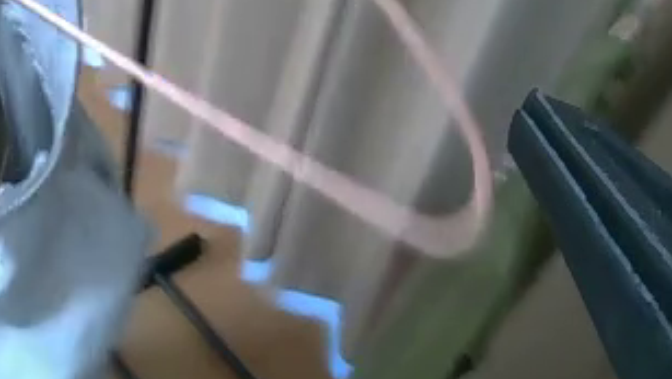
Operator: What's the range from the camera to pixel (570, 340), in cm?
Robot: roughly 92.6 cm
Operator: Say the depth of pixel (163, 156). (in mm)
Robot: roughly 1361 mm
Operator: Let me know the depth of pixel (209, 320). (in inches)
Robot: roughly 46.9 in
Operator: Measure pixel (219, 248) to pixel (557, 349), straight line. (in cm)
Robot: roughly 58.7 cm
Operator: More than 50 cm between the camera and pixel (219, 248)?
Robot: yes
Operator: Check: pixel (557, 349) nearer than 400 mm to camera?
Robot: no
